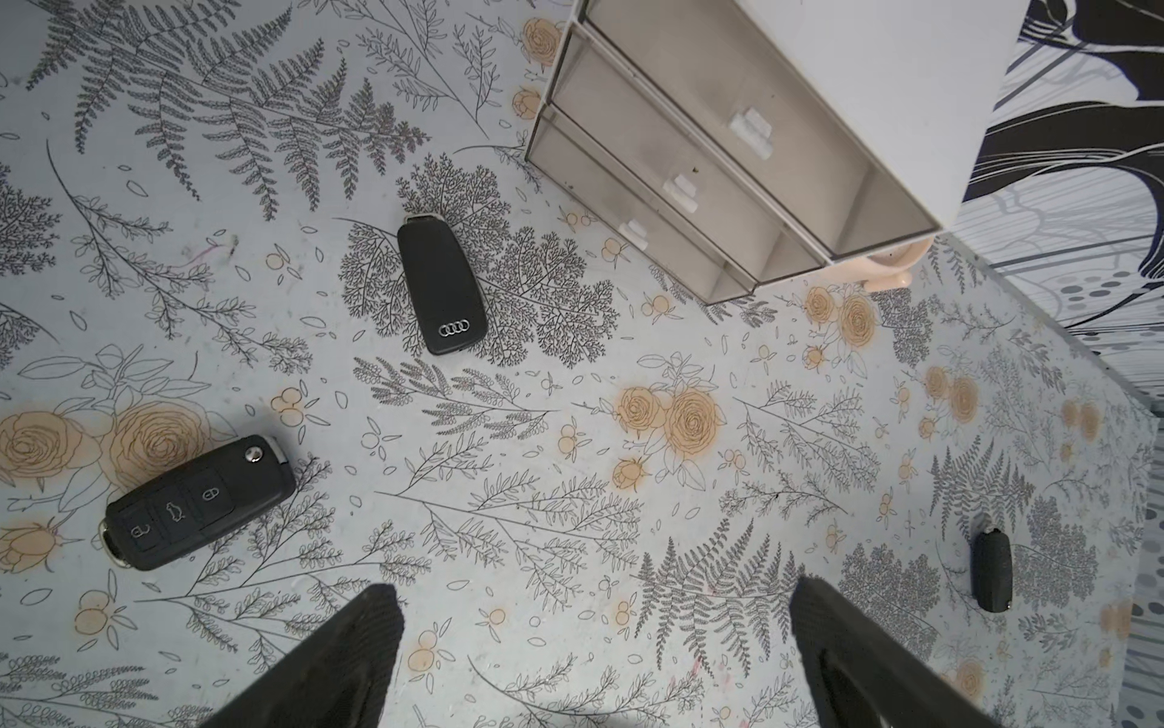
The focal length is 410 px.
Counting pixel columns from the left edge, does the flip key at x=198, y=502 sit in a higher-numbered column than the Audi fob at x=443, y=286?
No.
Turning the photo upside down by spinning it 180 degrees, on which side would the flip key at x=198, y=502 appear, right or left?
Right.
